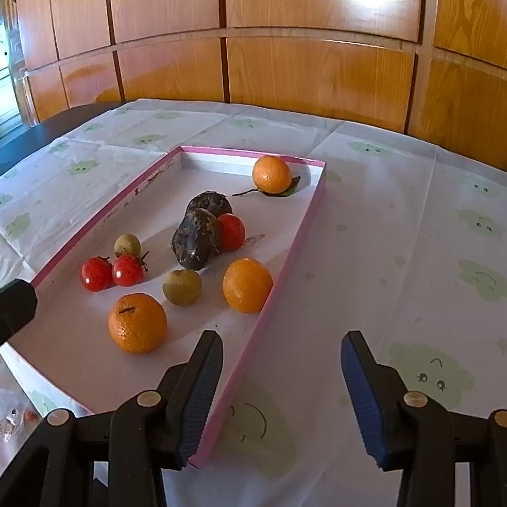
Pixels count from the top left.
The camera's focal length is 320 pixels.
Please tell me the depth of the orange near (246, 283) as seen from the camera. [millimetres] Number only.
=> 202
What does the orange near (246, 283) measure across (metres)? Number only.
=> 0.033
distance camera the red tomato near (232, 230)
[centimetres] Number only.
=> 25.0
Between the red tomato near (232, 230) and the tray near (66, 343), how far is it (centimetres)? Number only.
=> 16.2
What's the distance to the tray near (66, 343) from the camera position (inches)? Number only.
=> 7.6
